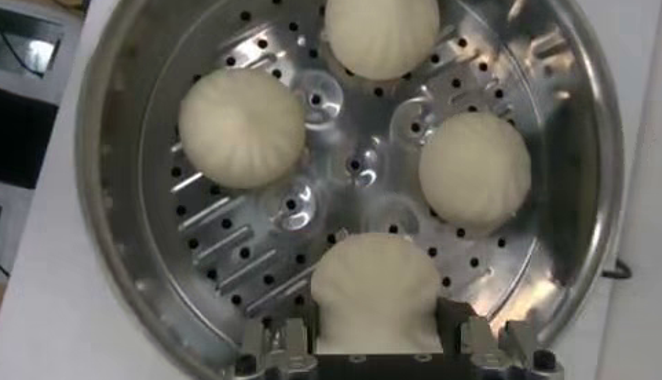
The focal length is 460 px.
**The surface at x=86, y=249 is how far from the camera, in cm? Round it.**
44 cm

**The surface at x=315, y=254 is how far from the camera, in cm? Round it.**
30 cm

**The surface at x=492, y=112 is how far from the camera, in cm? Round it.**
31 cm

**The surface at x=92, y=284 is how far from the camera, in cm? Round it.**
43 cm

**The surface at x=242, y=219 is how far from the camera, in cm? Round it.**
30 cm

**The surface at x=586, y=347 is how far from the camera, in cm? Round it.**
45 cm

